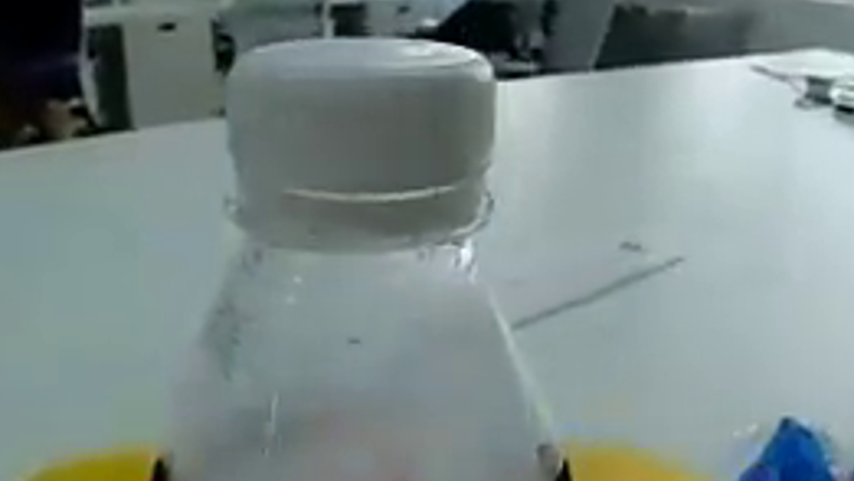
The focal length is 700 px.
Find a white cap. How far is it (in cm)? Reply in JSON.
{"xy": [358, 135], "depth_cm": 7.2}
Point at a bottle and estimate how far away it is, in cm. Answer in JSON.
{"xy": [358, 459], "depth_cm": 7.6}
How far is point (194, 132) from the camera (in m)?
0.859
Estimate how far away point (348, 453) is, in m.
0.076
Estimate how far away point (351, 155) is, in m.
0.072
